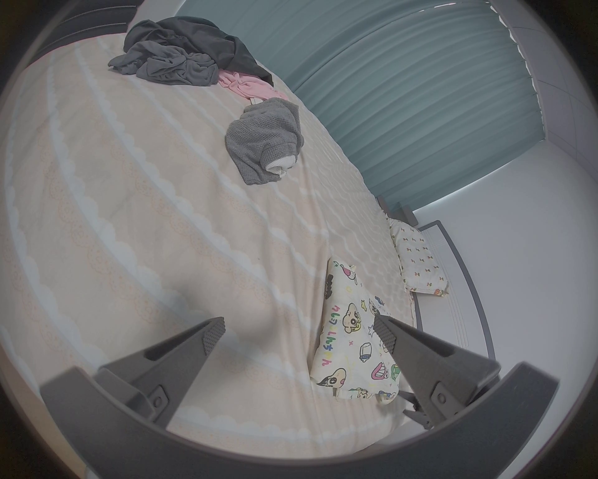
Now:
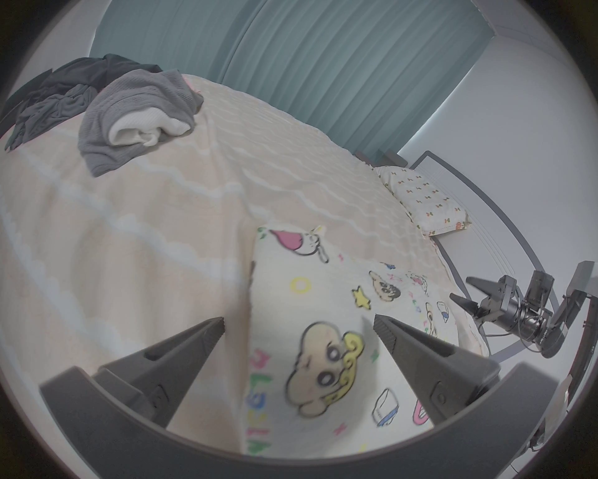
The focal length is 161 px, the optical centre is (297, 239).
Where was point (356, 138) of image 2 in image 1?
[383, 186]
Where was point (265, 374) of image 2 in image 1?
[339, 314]
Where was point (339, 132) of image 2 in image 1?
[372, 175]
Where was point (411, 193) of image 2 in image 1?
[409, 251]
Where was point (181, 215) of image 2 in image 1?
[299, 237]
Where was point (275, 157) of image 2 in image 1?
[333, 204]
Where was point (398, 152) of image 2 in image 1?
[413, 211]
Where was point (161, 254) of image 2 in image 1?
[294, 257]
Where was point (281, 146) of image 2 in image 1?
[336, 191]
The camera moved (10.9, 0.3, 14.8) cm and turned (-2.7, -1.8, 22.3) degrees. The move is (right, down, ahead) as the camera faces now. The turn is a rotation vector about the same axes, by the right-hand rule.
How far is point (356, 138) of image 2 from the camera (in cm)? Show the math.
Match in image 1: (383, 186)
Lens distortion: too large to triangulate
Depth ≈ 129.4 cm
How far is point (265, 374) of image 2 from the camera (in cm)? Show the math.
Match in image 1: (339, 314)
Lens distortion: too large to triangulate
Depth ≈ 5.7 cm
